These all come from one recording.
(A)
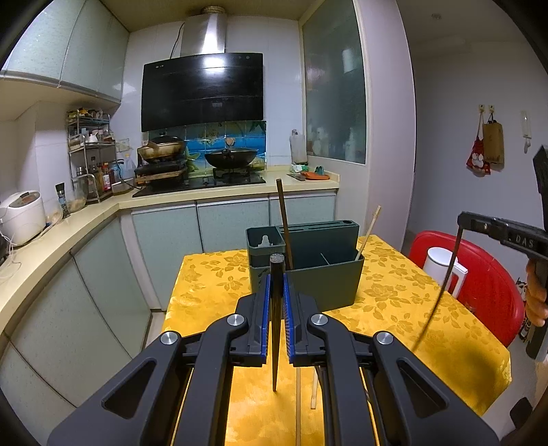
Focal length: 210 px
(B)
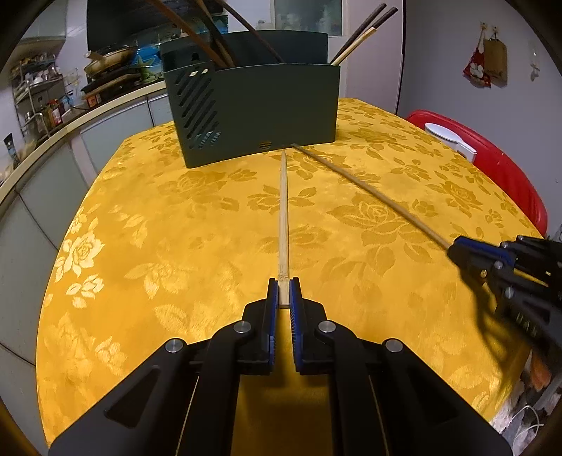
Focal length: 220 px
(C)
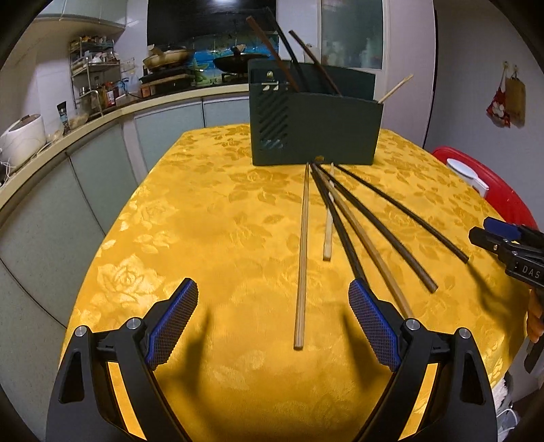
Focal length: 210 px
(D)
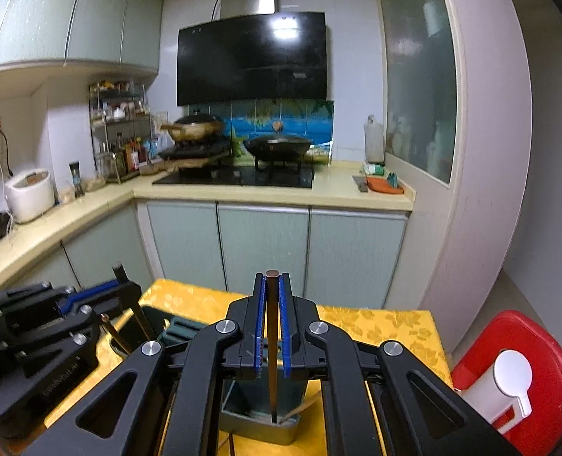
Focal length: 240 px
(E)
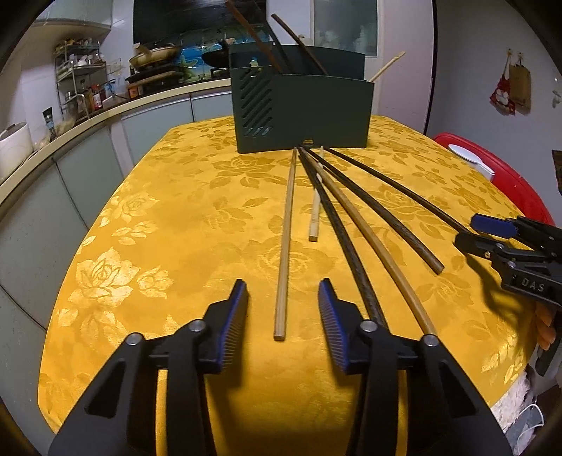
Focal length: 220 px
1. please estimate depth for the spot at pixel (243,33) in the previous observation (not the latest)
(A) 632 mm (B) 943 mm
(B)
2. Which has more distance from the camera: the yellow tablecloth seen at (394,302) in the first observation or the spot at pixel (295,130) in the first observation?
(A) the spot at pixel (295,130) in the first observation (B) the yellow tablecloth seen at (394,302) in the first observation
(A)
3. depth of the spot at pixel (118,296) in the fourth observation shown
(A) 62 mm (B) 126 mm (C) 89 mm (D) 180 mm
(B)
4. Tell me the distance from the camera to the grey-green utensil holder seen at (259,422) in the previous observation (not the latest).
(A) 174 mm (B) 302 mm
(A)
